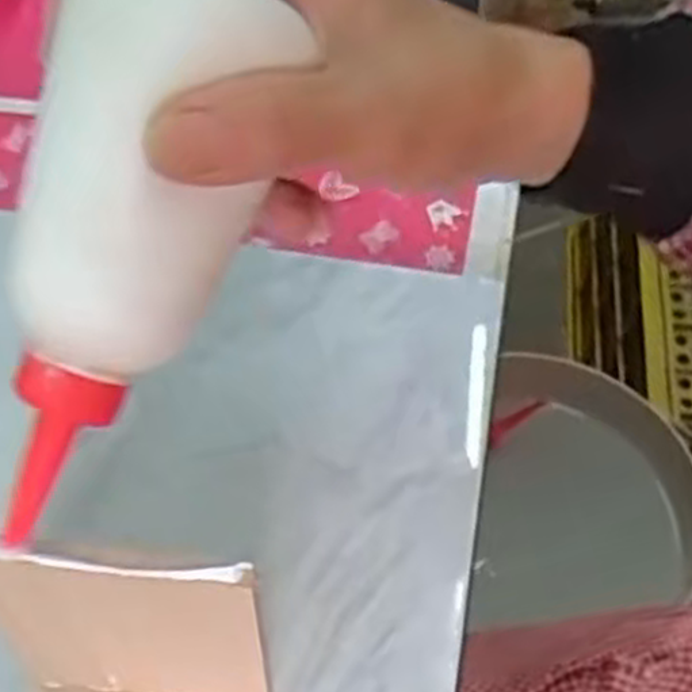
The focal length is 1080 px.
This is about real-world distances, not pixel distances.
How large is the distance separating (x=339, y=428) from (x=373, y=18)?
20.6cm

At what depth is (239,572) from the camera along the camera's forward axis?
29.0 cm

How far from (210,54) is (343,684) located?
0.234 m

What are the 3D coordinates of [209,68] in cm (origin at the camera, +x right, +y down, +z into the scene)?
(-3.2, -6.5, 25.8)

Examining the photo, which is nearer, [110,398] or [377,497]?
[110,398]

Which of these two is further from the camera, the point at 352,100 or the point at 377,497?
the point at 377,497

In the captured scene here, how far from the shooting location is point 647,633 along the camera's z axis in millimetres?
501

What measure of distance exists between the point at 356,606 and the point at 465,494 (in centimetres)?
6.5

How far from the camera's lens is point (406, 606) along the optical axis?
1.333 feet

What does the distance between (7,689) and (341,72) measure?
0.255 metres

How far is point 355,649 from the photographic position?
0.397 m

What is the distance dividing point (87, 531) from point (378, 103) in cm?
22.7

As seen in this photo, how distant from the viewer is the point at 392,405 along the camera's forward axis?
455 millimetres

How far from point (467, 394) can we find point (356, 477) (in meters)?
0.061

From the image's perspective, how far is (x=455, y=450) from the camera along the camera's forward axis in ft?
1.462

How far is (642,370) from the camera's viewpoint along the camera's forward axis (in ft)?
3.327

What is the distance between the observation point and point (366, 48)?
276mm

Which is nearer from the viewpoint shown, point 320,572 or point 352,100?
point 352,100

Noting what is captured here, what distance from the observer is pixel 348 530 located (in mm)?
425

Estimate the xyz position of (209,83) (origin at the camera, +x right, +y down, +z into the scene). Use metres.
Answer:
(-0.032, -0.061, 0.256)

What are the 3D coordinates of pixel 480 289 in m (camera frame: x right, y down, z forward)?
(0.060, -0.025, 0.490)
